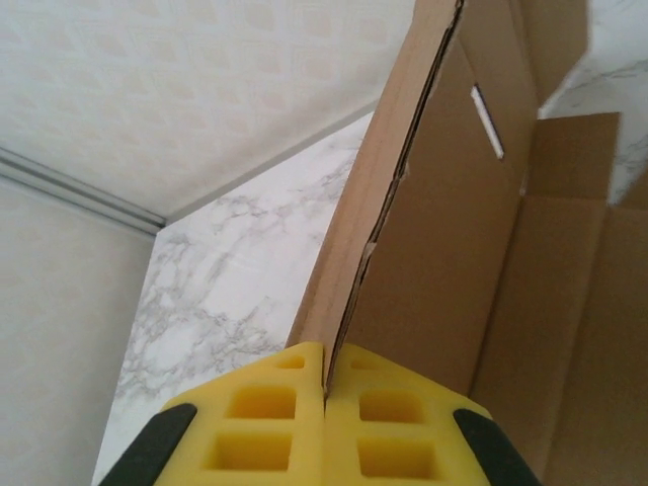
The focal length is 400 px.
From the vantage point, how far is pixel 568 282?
203mm

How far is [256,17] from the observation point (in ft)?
1.071

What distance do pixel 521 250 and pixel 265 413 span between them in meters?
0.195

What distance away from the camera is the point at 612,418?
0.573 feet

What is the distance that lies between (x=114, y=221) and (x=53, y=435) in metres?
0.315

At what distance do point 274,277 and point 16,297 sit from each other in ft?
1.279

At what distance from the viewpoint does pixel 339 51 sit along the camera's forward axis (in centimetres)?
35.3

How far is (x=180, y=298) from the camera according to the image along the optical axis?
0.505 meters

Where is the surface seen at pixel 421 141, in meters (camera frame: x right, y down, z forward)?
(0.034, -0.035, 0.137)

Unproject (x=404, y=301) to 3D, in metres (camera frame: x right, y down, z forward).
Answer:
(0.030, 0.022, 0.144)

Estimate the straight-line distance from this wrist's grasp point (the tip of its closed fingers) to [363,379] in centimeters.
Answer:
2.3

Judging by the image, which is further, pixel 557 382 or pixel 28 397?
pixel 28 397

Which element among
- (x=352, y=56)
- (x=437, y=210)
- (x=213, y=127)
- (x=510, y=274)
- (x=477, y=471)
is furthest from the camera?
(x=213, y=127)

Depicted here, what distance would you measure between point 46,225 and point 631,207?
0.671 m

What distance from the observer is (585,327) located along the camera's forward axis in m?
0.192

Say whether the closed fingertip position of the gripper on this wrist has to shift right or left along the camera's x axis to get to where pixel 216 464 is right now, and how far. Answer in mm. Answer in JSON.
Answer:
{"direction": "left", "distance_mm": 17}

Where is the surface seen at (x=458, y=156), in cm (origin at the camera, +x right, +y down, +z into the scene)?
(5.5, -3.5, 16.2)

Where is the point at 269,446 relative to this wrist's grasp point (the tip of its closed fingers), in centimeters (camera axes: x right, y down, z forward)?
(-0.9, 0.1, -3.6)

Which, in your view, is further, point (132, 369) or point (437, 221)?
point (132, 369)

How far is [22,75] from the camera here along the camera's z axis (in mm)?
402

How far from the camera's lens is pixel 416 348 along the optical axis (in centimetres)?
15.6

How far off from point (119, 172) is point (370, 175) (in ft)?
1.841

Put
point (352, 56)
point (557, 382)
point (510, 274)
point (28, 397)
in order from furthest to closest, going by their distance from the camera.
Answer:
point (28, 397) > point (352, 56) > point (510, 274) > point (557, 382)

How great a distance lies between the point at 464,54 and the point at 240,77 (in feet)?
0.936

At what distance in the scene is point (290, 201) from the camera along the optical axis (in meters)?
0.415

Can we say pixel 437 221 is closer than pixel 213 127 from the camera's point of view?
Yes

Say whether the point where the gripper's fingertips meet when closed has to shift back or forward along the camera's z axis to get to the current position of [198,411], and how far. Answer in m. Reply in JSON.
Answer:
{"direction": "back", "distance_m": 0.032}
